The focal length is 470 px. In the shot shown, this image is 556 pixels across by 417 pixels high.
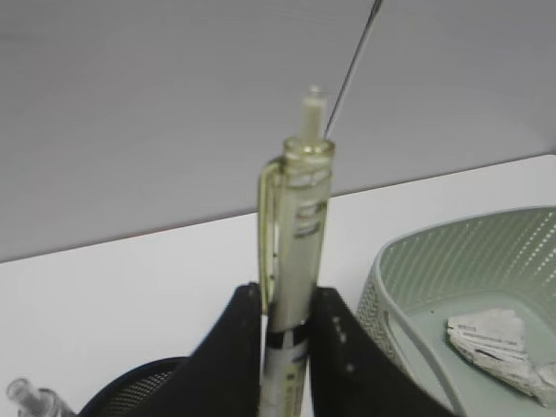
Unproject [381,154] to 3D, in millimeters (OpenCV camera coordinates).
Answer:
(95, -50, 428)

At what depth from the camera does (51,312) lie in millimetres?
281

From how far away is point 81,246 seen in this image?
32.4 cm

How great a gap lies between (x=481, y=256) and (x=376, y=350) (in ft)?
0.931

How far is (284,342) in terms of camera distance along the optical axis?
11.4 cm

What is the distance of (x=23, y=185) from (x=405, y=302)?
256mm

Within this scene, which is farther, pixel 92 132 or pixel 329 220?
pixel 329 220

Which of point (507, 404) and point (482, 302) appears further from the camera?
point (482, 302)

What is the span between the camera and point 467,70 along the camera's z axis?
0.406 meters

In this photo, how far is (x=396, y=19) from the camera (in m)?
0.321

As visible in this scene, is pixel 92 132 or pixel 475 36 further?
pixel 475 36

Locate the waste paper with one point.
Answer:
(504, 350)

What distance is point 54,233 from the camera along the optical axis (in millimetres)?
306

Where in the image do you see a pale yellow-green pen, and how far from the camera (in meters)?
(299,203), 0.098 meters

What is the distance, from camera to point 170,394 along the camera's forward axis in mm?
73

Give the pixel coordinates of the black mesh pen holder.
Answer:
(124, 394)

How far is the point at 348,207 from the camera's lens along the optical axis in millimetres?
412

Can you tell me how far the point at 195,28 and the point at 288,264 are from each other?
7.51 inches

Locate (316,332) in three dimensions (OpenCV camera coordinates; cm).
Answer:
(0.8, 2.7, 10.4)

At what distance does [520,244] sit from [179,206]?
25.5 centimetres
